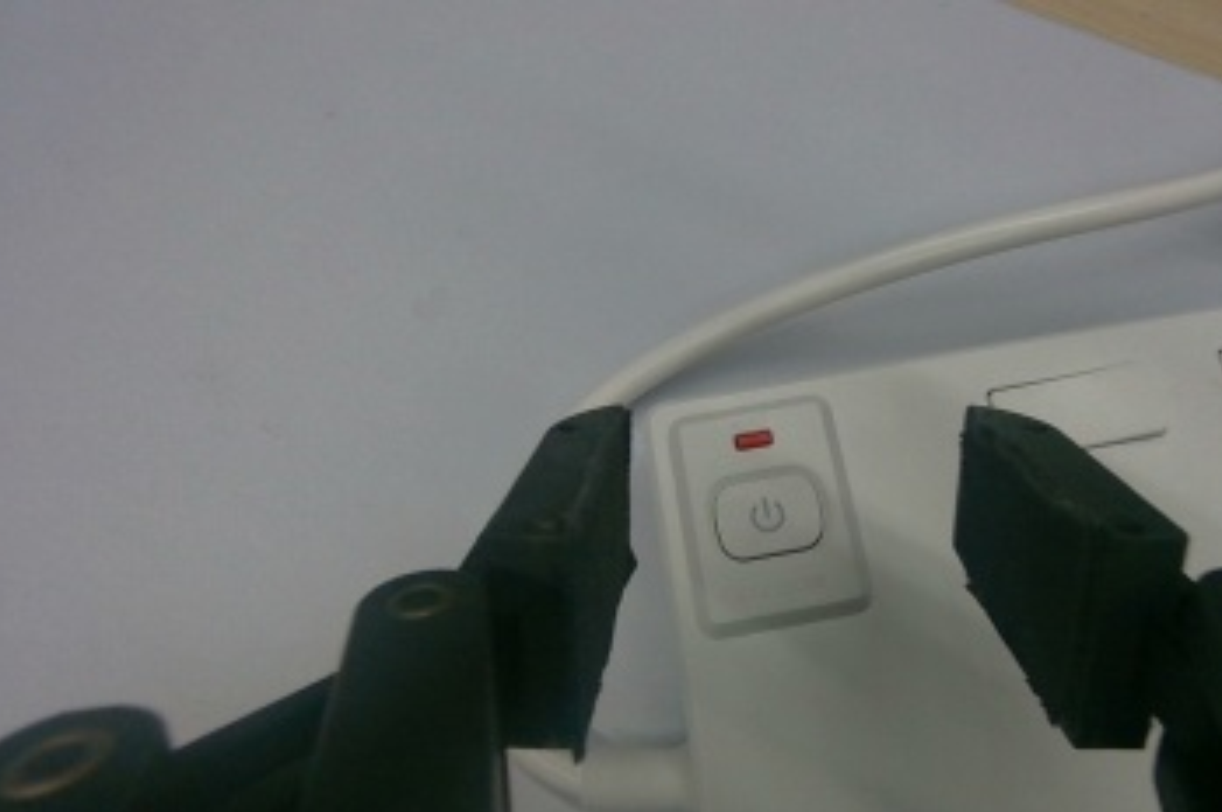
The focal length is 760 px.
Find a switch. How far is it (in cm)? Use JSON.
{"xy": [768, 509], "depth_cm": 13.0}
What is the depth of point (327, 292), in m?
0.18
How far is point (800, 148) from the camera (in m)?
0.19
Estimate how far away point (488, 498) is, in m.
0.16
